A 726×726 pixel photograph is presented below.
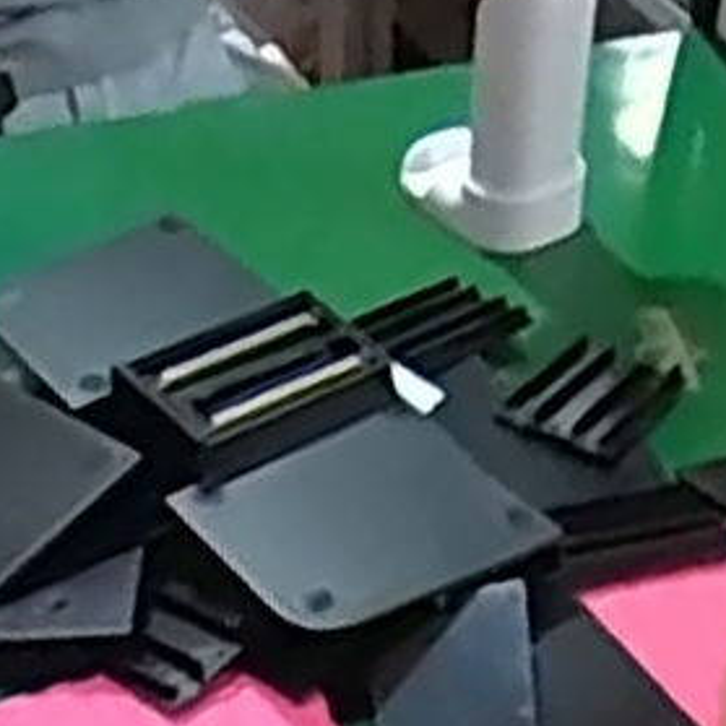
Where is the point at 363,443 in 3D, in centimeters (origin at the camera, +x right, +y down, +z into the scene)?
(0.0, 2.0, 47.2)

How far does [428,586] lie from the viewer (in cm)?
44.1

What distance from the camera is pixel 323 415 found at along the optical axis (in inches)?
18.88

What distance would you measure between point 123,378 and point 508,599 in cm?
11.4

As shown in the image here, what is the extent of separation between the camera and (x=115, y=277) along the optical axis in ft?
1.716

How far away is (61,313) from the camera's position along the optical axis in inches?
20.26

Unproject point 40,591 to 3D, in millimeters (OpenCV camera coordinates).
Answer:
(-75, 53, 449)

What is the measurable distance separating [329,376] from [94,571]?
0.080 metres

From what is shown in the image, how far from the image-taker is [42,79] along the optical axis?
993 millimetres

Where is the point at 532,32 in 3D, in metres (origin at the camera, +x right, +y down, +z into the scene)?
(0.051, -0.100, 0.572)

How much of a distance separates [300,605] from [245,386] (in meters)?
0.074

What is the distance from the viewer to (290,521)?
45.2cm

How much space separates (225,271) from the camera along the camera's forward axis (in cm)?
52.1

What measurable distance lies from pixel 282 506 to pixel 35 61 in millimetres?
590

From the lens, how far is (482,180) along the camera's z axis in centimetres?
60.7

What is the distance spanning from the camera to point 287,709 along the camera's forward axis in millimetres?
436
